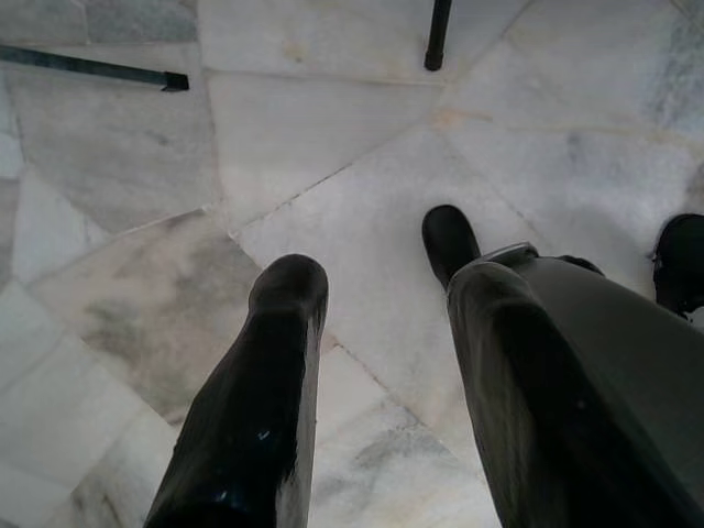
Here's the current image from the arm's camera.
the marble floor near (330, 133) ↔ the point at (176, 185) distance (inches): 9.7
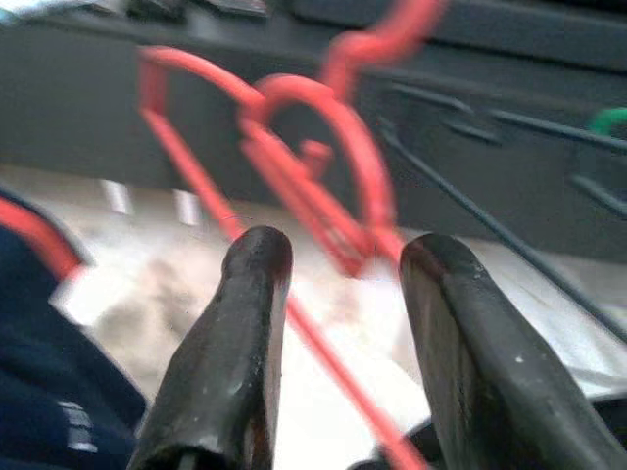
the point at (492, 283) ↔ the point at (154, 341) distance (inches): 36.7
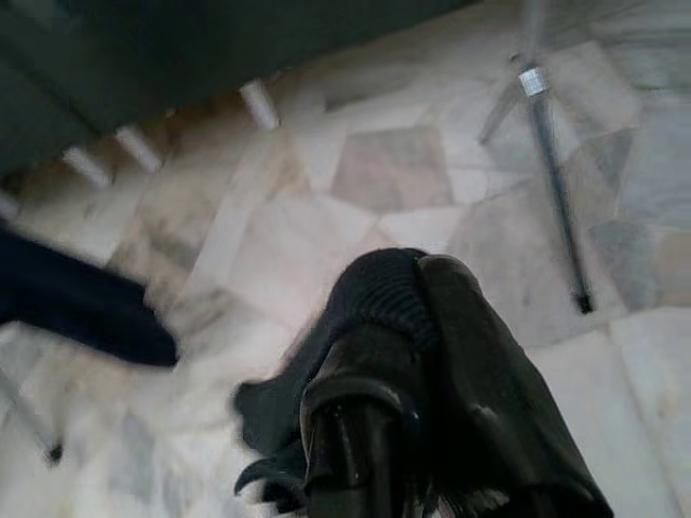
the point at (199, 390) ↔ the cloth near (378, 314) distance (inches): 37.1
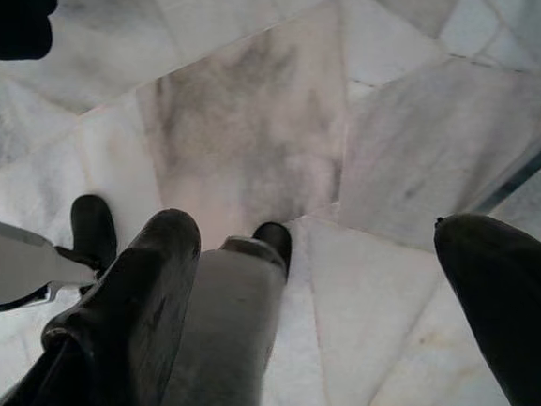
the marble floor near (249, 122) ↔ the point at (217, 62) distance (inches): 4.6
